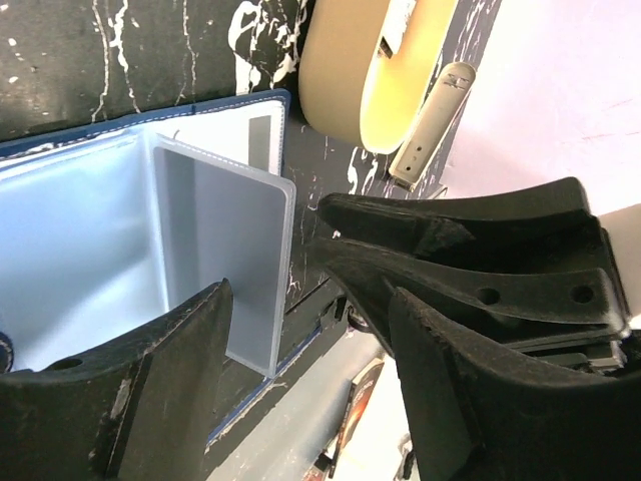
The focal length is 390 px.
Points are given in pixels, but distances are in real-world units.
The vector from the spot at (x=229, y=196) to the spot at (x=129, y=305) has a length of 7.2 centimetres.
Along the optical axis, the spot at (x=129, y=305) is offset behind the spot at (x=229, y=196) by 3.3 centimetres.
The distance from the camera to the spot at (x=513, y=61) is 59.4 centimetres.
